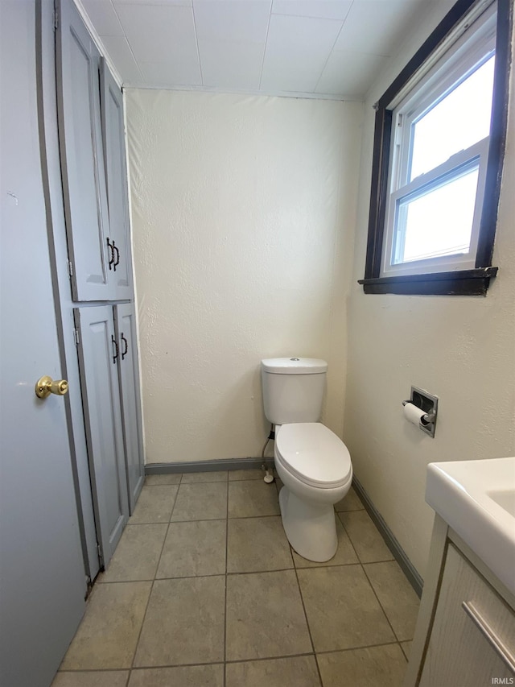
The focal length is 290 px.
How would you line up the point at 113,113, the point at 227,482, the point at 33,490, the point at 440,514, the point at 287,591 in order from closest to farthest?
1. the point at 440,514
2. the point at 33,490
3. the point at 287,591
4. the point at 113,113
5. the point at 227,482

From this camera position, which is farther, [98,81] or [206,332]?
[206,332]

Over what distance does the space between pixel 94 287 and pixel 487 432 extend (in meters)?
1.40

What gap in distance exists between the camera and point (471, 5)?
89 cm

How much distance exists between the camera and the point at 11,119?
710 millimetres

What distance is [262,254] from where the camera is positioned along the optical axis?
5.51 ft

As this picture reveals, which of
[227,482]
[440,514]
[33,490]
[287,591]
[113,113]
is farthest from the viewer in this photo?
[227,482]

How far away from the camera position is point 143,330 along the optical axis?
5.57ft

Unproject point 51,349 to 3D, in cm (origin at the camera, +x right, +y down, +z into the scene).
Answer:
(-62, 2, 87)

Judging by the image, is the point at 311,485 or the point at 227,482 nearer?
the point at 311,485

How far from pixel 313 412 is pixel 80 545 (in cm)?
120

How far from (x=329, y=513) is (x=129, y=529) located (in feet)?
3.24

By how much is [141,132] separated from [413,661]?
2.26 m

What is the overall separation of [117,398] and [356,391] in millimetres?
1292

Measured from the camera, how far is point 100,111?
47.3 inches

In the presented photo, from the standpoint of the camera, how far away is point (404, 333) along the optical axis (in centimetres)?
122

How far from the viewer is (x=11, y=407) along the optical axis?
71cm

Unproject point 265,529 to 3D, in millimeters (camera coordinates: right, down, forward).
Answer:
(42, 932, 1438)

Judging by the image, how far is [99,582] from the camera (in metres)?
1.18

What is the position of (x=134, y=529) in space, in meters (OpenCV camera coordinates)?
(-0.61, 0.93, 1.44)

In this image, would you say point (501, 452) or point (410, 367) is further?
point (410, 367)

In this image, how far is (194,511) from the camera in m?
1.55

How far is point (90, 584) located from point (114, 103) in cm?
213
